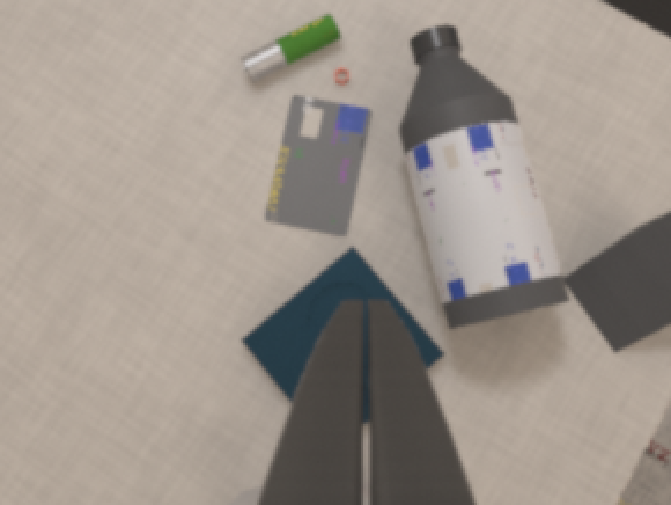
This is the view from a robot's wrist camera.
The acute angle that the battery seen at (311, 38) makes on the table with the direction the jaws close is 28°.
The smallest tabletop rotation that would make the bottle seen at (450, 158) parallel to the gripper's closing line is 77°.
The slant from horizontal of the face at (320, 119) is 0°.
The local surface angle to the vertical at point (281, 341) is 90°.
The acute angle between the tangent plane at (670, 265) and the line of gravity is 50°.
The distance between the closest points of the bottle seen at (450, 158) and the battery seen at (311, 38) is 5.0 cm.
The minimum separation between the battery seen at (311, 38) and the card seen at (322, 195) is 1.9 cm.
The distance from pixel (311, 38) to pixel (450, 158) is 13.3 cm.
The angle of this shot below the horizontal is 82°.
